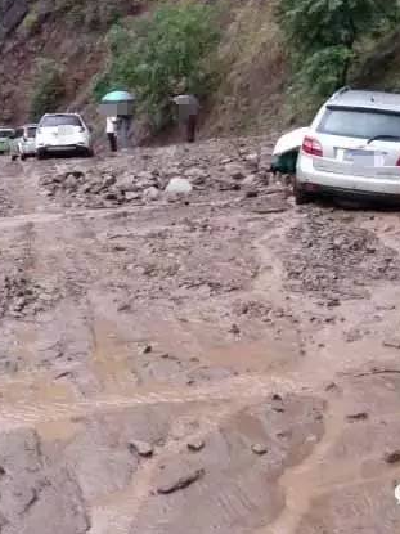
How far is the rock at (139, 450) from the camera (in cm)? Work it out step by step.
Opposite edges: (128, 443), (154, 452)
True size ≈ 15.9 cm
Apparent size = sqrt((154 - 128)^2 + (452 - 443)^2) = 28 px
Focal length ≈ 950 px
Depth = focal length * true size / apparent size = 950 * 15.9 / 28 = 539.5 cm
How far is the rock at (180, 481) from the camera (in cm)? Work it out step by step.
Opposite edges: (156, 493), (204, 470)
True size ≈ 28.3 cm
Apparent size = sqrt((204 - 156)^2 + (493 - 470)^2) = 53 px
Depth = focal length * true size / apparent size = 950 * 28.3 / 53 = 507.3 cm
